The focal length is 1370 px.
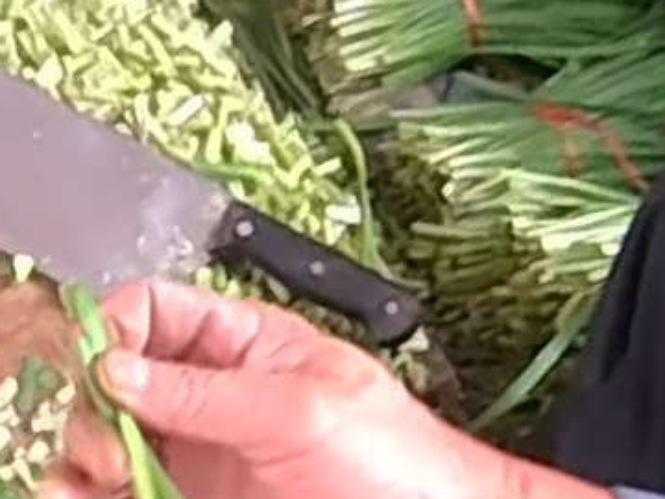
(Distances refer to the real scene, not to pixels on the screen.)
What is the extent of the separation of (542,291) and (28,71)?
0.331 metres

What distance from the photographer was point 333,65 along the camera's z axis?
1104 mm

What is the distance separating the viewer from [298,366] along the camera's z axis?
412 millimetres

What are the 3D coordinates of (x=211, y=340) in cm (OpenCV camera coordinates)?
(-3.7, 2.8, 42.0)

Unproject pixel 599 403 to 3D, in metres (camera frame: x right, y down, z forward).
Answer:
(0.113, 0.066, 0.603)

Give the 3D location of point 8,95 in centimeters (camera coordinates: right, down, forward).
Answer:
(-16.9, -8.1, 70.9)

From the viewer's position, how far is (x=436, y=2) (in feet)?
3.606

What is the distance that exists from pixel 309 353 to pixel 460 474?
57 millimetres

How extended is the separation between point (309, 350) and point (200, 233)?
0.291m

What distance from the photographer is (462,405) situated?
1008 mm

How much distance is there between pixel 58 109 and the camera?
0.709 metres

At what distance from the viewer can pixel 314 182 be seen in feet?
2.468

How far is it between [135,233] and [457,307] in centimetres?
36.5

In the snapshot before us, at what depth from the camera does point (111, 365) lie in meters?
0.396

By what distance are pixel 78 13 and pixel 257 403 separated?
440 millimetres

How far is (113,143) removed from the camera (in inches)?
27.86

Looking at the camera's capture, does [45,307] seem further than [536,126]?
No

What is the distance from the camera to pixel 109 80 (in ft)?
2.389

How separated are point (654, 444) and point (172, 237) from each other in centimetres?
26.1
